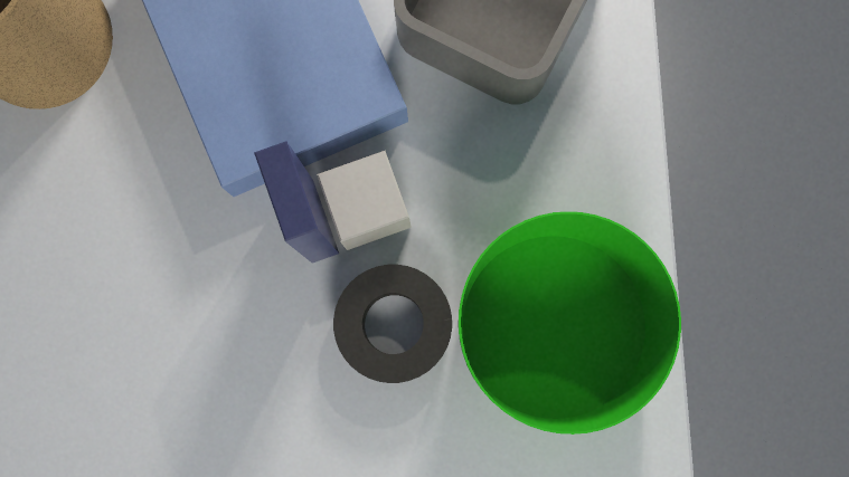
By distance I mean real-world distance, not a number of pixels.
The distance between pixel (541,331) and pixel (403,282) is 79 millimetres.
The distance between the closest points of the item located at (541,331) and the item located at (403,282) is 4 millimetres.
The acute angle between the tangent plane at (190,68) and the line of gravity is 90 deg.
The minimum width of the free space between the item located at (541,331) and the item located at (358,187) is 42 millimetres.
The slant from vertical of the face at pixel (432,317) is 90 deg.
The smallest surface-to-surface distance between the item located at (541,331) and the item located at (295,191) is 70 millimetres.
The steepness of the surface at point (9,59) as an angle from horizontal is 87 deg.
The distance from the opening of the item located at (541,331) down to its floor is 61 millimetres.
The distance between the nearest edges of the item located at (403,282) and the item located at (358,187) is 16 millimetres.
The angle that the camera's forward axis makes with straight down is 8 deg.
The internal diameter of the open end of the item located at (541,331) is 102 millimetres.
